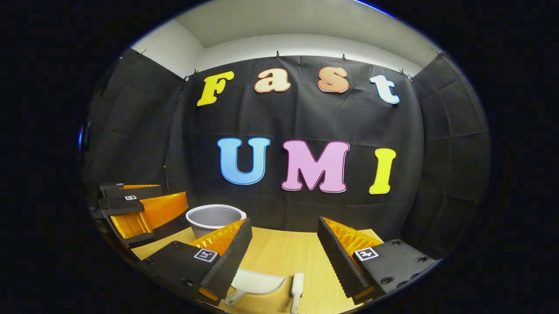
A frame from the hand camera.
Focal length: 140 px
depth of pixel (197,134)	77.0 cm.
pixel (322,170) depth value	63.4 cm.
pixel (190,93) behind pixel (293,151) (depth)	12.9 cm.
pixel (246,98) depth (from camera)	71.1 cm.
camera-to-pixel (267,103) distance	69.1 cm.
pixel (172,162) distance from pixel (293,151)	82.7 cm.
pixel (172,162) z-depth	76.7 cm.
